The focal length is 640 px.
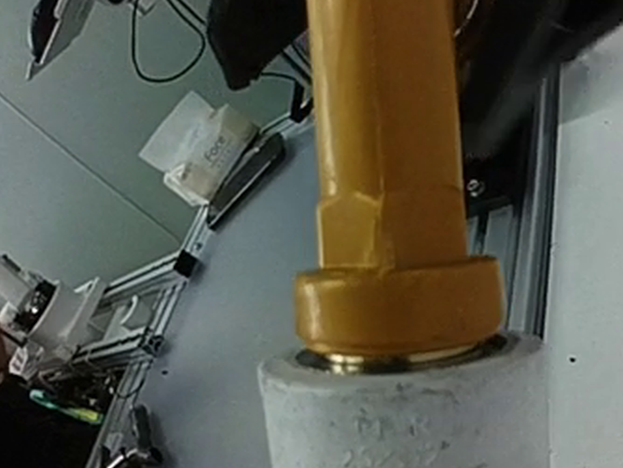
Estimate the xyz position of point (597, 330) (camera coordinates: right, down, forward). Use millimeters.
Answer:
(162, 57, 337)

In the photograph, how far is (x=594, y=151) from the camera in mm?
429

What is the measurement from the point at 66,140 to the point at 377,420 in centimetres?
179.5

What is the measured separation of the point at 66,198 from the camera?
6.324 ft

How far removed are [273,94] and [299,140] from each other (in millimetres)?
93

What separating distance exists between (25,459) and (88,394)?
144mm

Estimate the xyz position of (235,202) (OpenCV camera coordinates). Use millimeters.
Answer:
(-100, -41, 848)

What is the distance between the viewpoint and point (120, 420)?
28.76 inches

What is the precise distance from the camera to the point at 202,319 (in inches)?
28.63

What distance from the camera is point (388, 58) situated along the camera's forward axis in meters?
0.075

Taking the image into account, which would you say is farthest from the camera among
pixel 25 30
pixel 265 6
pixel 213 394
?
pixel 25 30

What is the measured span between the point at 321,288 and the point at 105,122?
1629 millimetres

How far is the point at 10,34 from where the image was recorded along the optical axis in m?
1.440

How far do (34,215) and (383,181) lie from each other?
2.226 m

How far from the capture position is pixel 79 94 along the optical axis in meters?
1.535

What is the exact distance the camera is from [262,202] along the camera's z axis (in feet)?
2.626

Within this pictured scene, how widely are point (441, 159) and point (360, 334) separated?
0.024m

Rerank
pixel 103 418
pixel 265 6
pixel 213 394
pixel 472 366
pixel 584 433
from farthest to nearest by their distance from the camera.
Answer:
pixel 103 418 > pixel 213 394 > pixel 584 433 > pixel 265 6 > pixel 472 366

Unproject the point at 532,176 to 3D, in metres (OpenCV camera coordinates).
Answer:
(0.160, -0.042, 0.446)

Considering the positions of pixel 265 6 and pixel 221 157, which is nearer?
pixel 265 6

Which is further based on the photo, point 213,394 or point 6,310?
point 6,310

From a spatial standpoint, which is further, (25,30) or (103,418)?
(25,30)

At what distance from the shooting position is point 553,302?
376 millimetres
